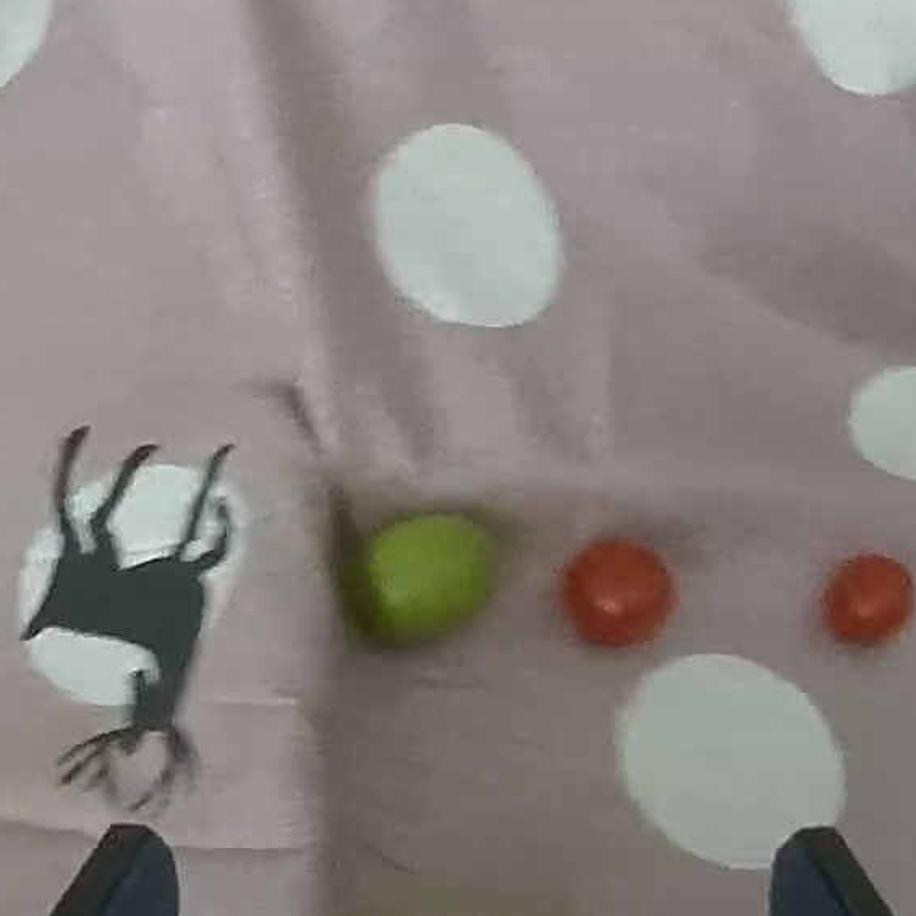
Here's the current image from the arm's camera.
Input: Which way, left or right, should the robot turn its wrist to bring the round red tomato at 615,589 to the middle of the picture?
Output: right
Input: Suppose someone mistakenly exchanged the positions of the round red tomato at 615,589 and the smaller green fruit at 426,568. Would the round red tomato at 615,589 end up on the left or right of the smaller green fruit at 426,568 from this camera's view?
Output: left
